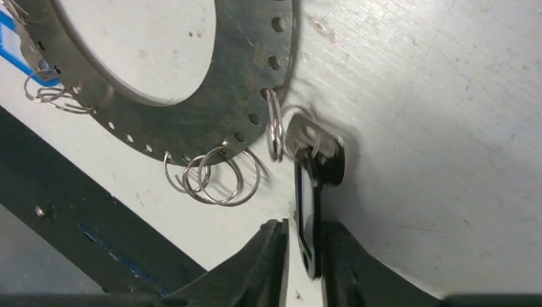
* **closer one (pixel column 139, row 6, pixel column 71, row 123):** Pixel column 139, row 6.
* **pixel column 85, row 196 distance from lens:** 10 inches.
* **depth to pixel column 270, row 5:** 5 inches.
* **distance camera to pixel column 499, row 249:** 4 inches.
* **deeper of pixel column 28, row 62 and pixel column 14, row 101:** Pixel column 14, row 101.
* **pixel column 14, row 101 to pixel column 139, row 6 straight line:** 6 inches.
